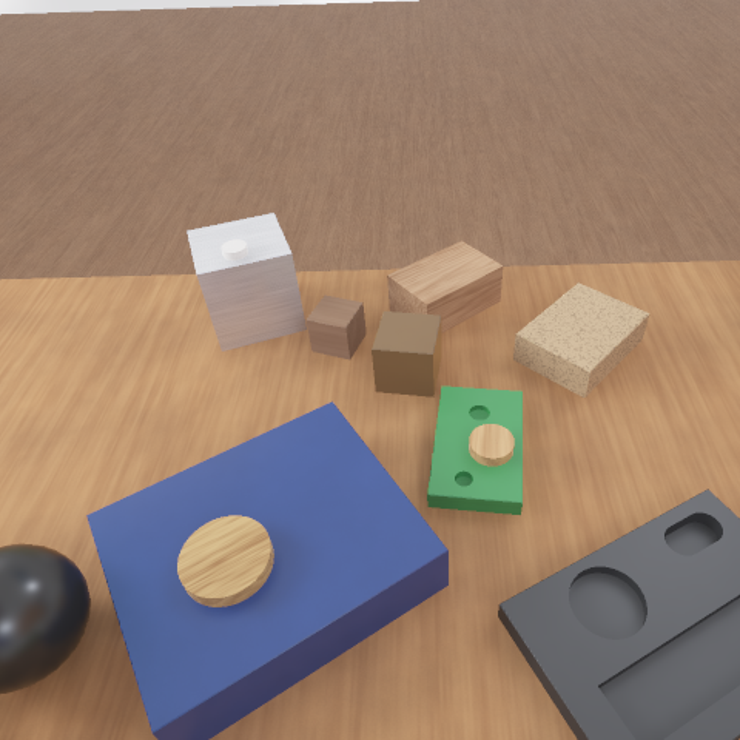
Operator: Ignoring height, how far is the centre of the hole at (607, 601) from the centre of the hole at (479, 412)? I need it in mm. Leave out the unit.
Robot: 143
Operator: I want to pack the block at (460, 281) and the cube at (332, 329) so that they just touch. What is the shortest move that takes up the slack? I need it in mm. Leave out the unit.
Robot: 33
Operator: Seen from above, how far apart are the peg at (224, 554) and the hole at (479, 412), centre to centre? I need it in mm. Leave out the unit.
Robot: 181
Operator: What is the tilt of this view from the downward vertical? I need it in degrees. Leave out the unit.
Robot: 47
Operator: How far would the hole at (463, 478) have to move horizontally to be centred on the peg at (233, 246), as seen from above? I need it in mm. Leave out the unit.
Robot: 227
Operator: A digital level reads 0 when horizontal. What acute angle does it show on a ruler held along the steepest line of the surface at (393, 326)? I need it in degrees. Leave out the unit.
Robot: 0
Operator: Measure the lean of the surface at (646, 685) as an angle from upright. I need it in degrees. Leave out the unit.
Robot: 90
